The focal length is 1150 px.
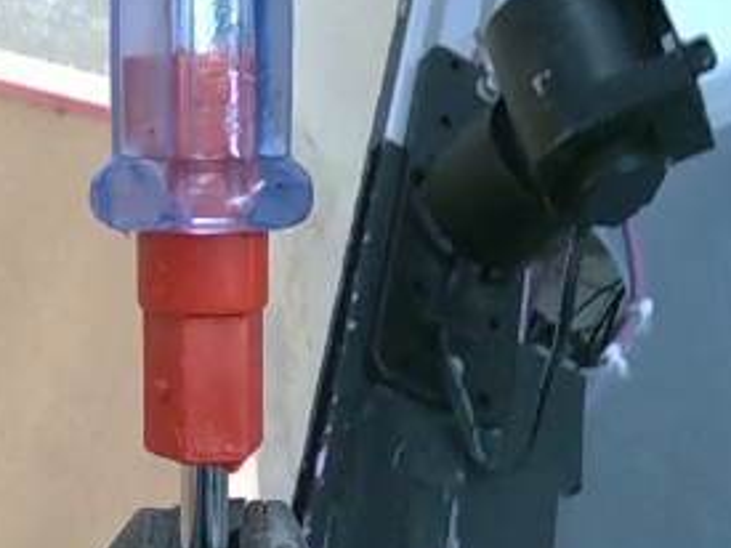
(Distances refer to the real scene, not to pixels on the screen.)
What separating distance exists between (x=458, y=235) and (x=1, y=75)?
0.675 ft

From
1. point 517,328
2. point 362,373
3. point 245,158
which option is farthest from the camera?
point 517,328

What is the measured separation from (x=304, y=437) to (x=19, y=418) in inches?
4.65

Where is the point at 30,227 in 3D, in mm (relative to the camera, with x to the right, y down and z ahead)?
(-125, -17, 417)

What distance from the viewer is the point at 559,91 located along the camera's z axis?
431 millimetres

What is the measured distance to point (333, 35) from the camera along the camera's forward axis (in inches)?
22.39

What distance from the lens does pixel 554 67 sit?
433 mm

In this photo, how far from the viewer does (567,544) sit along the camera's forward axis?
489 millimetres

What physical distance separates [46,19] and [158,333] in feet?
1.312

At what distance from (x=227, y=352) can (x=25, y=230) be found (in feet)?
1.077

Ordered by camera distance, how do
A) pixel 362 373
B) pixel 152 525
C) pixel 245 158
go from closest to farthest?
pixel 245 158, pixel 152 525, pixel 362 373

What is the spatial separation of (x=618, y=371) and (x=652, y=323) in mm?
47

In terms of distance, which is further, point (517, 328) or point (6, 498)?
point (517, 328)

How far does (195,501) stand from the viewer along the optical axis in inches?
4.44

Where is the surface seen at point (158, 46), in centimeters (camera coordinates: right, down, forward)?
(-1.9, -2.0, 10.1)

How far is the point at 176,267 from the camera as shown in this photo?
0.104m

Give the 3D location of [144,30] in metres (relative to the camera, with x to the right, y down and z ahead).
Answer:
(-0.020, -0.022, 0.102)

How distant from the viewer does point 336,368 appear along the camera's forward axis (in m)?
0.470

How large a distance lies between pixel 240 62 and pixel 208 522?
0.046 meters

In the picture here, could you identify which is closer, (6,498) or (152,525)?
(152,525)

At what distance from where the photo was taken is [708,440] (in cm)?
57.3

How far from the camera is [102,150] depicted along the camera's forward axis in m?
0.454
